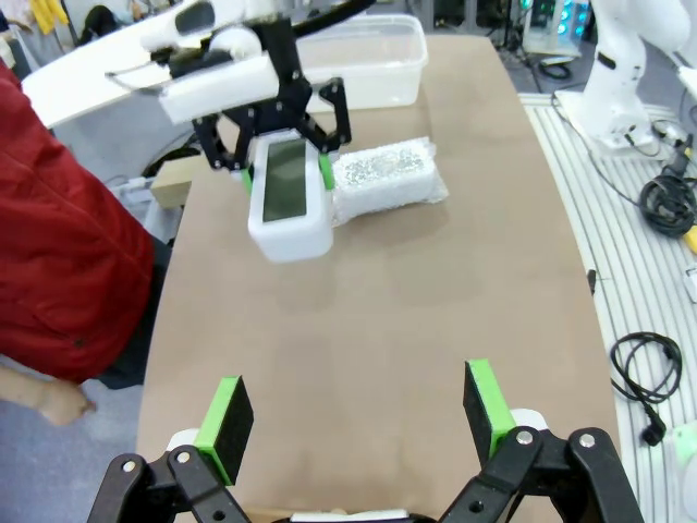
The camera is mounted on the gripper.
Give me the depth of the point at (295, 148). Measure in centimeters.
38.5

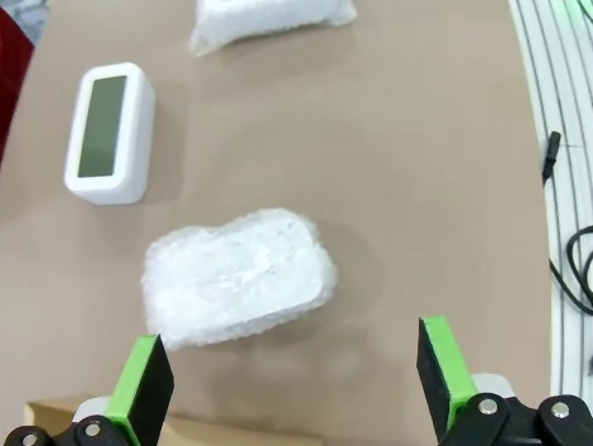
Give me the depth of the point at (568, 217). Measure in centimeters.
52.0

